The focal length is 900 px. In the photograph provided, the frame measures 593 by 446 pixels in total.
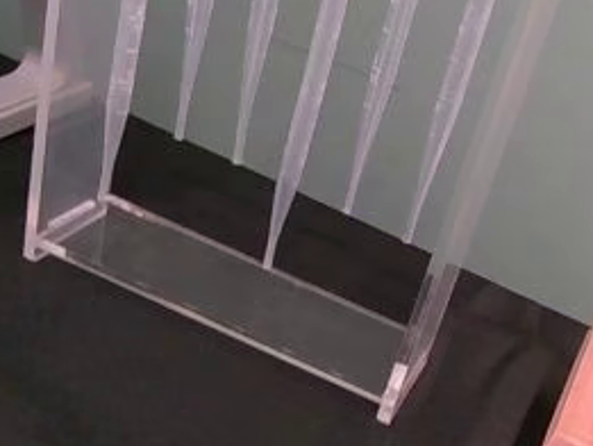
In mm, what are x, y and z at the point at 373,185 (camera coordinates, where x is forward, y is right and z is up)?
(798, 70, 33)

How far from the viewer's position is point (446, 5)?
702mm

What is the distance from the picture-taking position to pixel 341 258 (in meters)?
0.427

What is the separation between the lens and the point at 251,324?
14.49 inches

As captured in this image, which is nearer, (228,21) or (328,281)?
(328,281)

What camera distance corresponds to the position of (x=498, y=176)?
2.413 ft

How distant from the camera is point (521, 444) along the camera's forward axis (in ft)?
1.111

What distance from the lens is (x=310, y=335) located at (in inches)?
14.53

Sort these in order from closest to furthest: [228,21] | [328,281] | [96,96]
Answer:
[96,96], [328,281], [228,21]

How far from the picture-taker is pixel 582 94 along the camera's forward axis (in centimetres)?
67.2

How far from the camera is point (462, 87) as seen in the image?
27.9 cm

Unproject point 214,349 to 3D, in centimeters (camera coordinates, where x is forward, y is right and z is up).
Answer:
(35.5, -3.0, -4.9)

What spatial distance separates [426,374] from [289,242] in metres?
0.100

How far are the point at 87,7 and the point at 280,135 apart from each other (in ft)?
1.677

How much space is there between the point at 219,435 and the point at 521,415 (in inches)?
4.76

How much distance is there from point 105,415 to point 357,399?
0.091 meters

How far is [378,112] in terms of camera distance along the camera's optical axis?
0.304 metres

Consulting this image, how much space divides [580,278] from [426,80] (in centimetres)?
21.3

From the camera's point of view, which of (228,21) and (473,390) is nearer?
(473,390)

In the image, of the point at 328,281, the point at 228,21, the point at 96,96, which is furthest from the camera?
the point at 228,21

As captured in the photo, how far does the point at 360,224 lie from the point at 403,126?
327mm

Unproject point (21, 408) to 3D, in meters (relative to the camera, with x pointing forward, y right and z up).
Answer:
(0.315, -0.089, -0.061)
